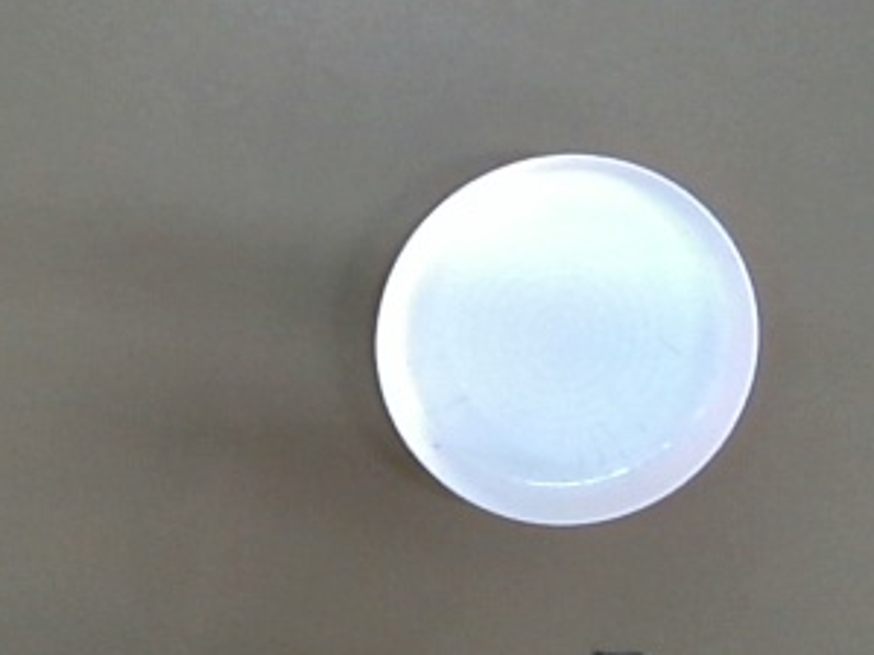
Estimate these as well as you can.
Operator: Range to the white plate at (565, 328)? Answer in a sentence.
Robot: The depth is 56.3 cm.
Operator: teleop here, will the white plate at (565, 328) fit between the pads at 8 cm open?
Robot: No
